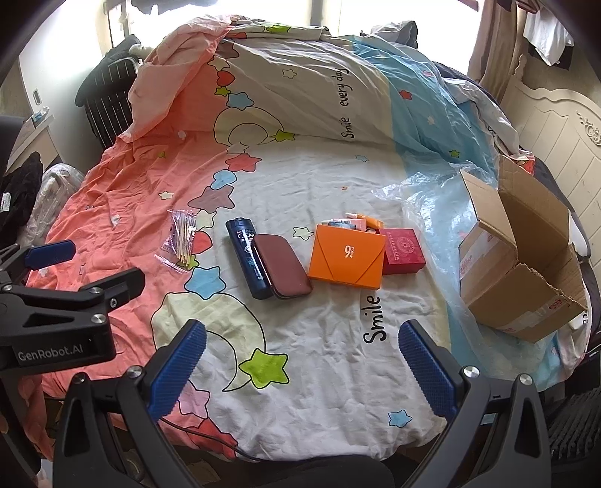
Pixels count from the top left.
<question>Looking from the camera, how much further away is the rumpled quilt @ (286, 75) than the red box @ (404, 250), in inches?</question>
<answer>4</answer>
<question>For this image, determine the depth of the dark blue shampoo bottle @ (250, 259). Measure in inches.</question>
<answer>12</answer>
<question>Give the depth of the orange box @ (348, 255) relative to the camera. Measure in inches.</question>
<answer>12</answer>
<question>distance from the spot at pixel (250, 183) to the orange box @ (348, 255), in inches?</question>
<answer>10</answer>
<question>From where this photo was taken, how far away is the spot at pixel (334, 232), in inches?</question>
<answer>13</answer>
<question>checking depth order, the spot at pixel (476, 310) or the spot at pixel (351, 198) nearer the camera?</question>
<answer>spot at pixel (476, 310)</answer>
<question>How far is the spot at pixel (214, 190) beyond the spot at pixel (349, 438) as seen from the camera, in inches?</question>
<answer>8</answer>
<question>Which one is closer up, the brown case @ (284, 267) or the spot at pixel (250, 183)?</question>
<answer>brown case @ (284, 267)</answer>
